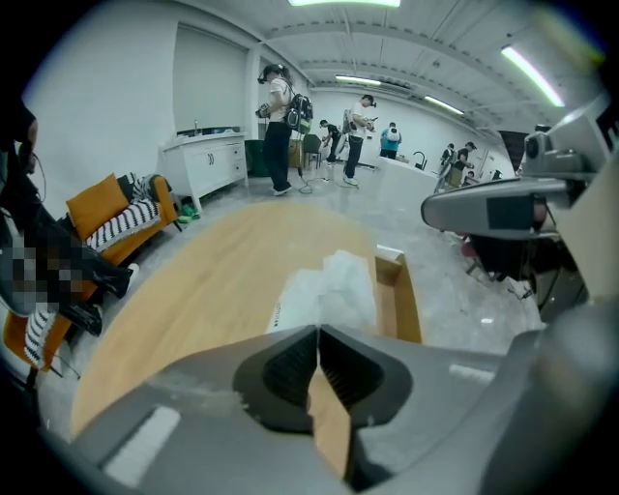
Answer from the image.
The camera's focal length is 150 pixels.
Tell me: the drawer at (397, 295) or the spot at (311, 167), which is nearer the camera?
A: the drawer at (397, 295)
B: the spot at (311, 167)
A
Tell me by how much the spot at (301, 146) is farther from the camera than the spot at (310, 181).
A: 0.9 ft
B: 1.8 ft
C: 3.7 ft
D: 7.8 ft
B
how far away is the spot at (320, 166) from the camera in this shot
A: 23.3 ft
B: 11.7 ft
B
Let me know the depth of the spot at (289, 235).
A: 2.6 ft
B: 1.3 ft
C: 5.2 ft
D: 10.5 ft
B
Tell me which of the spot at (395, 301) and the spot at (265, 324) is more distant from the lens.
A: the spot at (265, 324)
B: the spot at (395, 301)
B
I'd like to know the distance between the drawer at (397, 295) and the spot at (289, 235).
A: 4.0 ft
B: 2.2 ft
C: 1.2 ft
C
